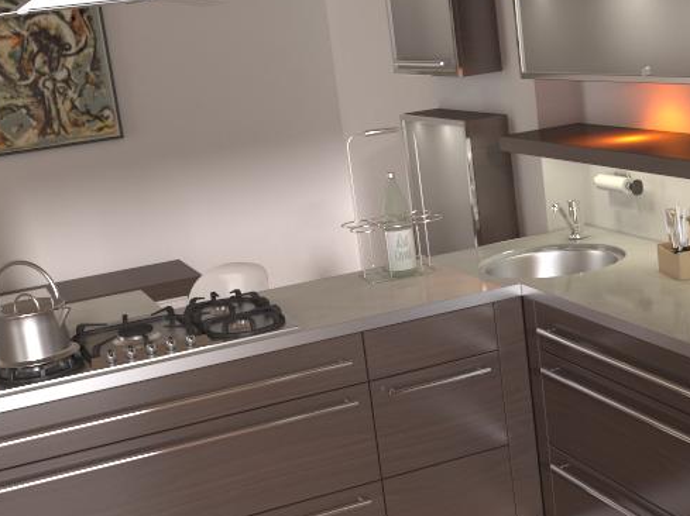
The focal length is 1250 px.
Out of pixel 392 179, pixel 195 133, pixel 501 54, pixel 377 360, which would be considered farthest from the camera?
pixel 195 133

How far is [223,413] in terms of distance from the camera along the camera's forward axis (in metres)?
3.30

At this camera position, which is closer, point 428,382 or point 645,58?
point 645,58

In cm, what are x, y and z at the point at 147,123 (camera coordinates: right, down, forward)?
(-95, -65, 615)

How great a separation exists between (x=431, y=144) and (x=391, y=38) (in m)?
0.46

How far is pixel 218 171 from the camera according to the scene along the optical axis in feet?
20.7

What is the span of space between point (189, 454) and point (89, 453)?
254 millimetres

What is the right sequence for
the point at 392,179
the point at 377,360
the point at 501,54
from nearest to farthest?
the point at 377,360 → the point at 392,179 → the point at 501,54

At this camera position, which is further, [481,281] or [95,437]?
[481,281]

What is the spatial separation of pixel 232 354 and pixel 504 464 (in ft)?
2.93

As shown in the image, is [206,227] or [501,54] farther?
[206,227]

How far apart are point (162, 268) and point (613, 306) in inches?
130

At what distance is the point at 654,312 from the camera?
306 centimetres

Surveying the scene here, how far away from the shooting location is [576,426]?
338 cm

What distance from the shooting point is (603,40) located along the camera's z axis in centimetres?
335

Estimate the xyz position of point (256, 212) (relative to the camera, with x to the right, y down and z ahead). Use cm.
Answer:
(-44, -23, 639)

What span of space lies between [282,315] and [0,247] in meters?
2.91

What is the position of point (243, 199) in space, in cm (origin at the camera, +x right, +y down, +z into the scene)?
(-51, -29, 636)

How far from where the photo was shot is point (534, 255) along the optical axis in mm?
3993

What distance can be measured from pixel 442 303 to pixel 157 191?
3.02 meters

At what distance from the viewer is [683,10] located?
117 inches

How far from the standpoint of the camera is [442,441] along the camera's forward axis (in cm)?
353

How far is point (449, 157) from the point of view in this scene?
14.7 feet
